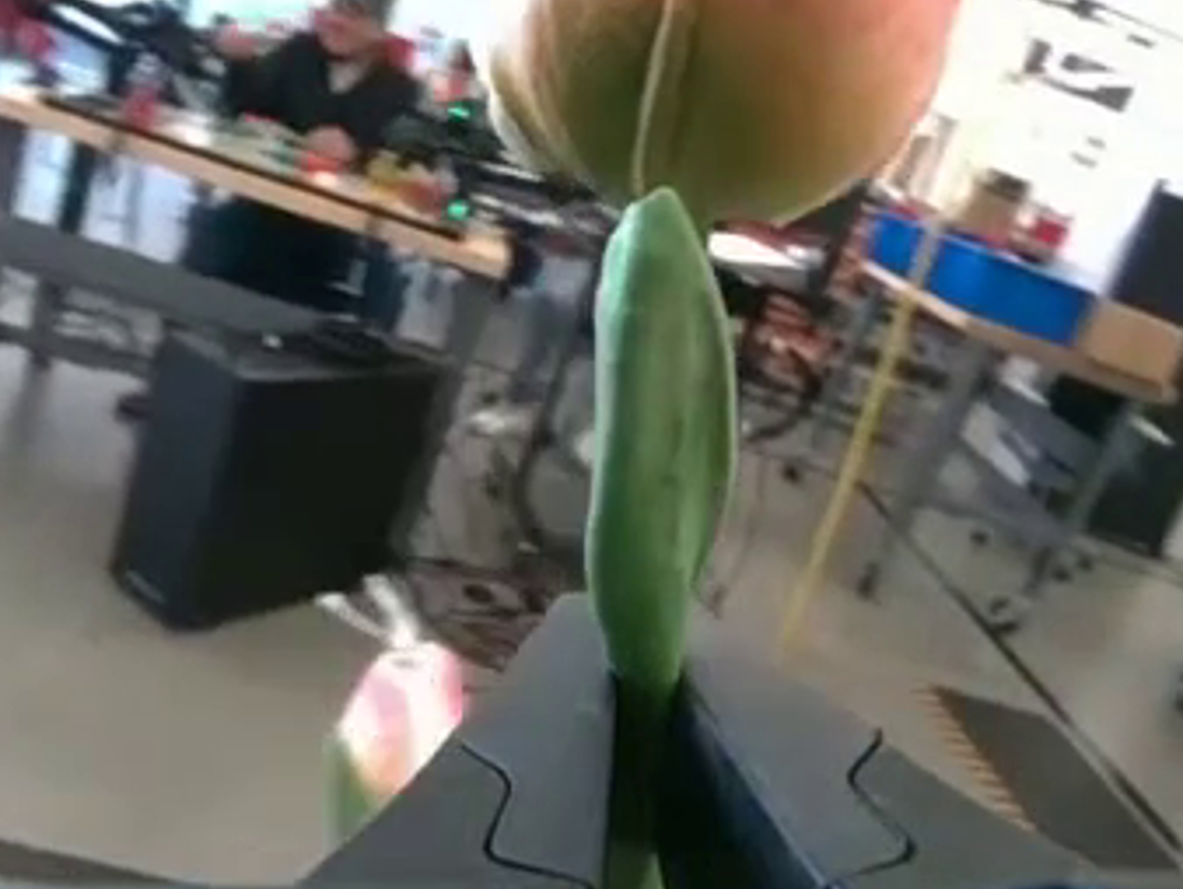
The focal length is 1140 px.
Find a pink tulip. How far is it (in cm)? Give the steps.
Position in the image: (722, 54)
Opposite edges: (512, 31), (946, 31)
Span in the image = 946 - 512 = 434 px
Actual span ≈ 3.8 cm
Depth = focal length × actual span / span in the image = 1140 × 3.8 / 434 = 10.0 cm
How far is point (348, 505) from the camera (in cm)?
249.7
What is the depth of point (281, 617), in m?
2.42
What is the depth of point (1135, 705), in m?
3.61
